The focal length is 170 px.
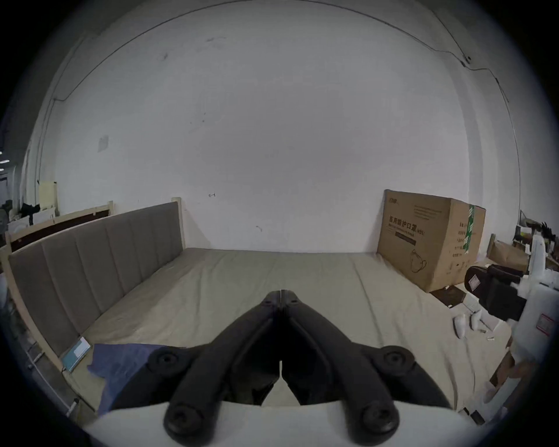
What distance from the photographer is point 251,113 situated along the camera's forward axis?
93.8 cm

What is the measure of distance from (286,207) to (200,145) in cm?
74.0

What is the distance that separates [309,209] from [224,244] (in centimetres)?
64.1

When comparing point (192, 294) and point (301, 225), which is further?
point (301, 225)

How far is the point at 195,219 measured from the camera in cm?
108.9

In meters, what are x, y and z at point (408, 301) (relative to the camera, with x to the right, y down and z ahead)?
(0.584, 0.351, 0.547)

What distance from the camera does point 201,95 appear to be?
0.878 metres

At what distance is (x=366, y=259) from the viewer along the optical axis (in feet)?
3.357

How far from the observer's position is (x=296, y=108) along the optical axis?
0.934 metres

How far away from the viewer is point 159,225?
2.622ft

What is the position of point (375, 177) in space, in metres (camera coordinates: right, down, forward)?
(0.691, -0.341, 1.042)

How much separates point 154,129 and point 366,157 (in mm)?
1626

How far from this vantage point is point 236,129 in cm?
96.3

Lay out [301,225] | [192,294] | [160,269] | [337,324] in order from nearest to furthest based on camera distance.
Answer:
[337,324] < [192,294] < [160,269] < [301,225]

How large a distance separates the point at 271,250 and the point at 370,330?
82.3cm

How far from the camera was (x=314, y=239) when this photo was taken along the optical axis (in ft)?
3.731

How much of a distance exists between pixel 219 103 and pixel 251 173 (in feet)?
1.919

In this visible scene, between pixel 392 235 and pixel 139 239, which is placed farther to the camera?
pixel 392 235

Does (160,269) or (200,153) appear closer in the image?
(160,269)

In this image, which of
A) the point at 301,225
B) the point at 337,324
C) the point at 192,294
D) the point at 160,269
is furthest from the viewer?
the point at 301,225

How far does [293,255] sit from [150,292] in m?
0.861

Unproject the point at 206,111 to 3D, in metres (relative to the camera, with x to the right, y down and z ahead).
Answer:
(-0.518, -0.795, 0.916)

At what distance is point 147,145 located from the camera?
3.087ft
